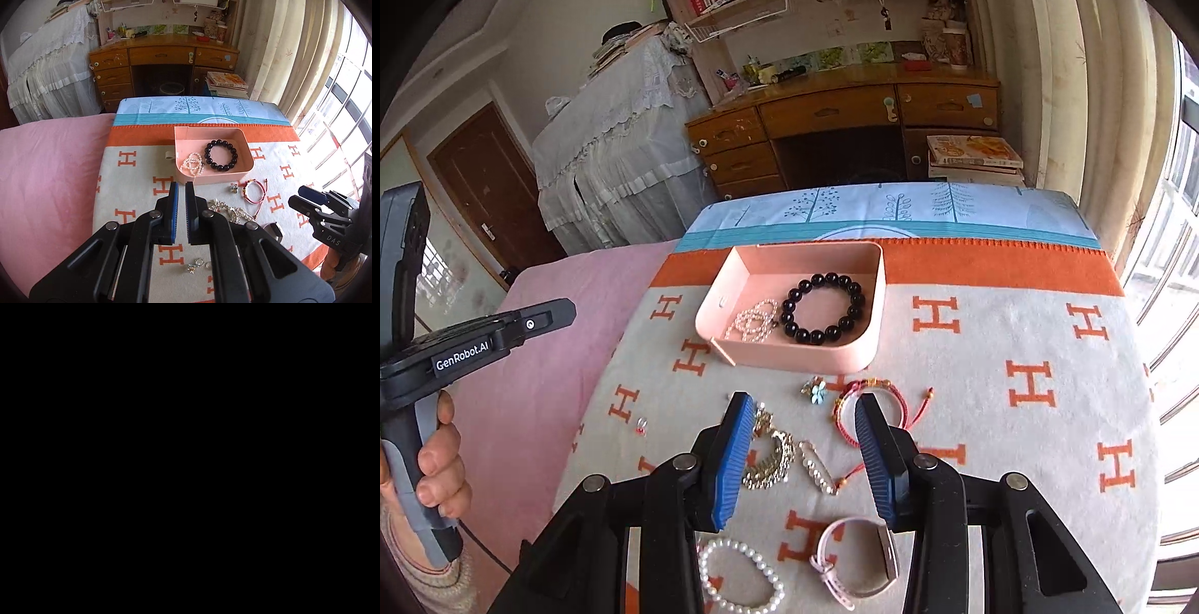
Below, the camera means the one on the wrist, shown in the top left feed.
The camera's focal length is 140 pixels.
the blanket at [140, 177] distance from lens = 31.3 centimetres.
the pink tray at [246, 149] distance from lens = 32.9 centimetres.
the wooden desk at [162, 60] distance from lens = 94.4 centimetres.
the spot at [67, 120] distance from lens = 58.9 centimetres.
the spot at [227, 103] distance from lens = 50.6 centimetres.
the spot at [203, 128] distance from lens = 35.1 centimetres.
